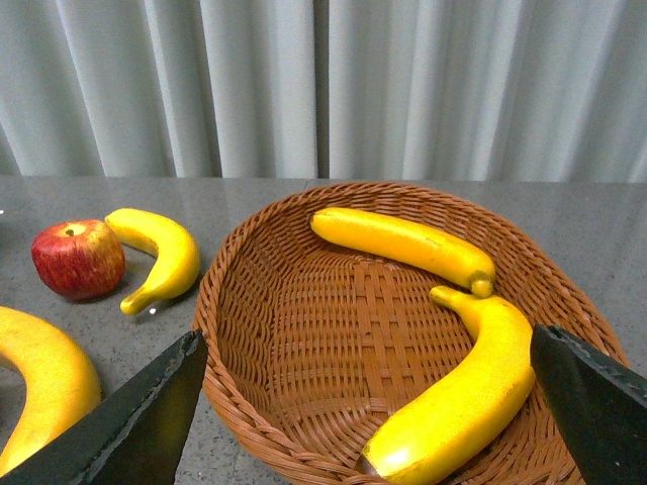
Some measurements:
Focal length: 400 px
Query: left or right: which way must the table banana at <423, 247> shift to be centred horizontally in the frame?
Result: left
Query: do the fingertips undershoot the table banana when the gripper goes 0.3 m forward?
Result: Nope.
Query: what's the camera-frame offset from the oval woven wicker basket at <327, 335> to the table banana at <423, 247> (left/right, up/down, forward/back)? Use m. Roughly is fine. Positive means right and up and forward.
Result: [0.09, 0.07, 0.05]
